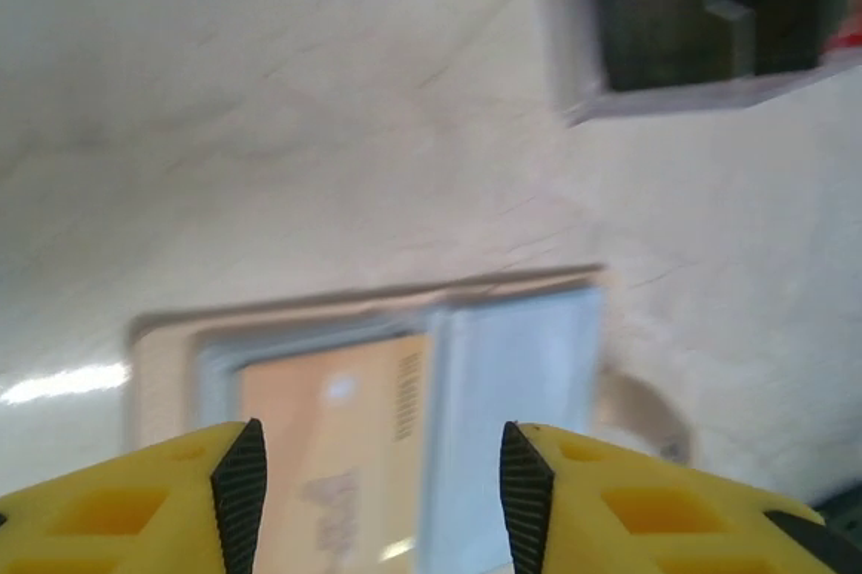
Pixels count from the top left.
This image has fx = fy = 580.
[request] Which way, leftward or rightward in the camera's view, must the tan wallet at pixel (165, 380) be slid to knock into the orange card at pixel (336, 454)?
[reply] rightward
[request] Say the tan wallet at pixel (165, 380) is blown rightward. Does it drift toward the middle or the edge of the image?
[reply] the middle
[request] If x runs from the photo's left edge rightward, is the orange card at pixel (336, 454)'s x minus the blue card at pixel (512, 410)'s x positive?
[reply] no
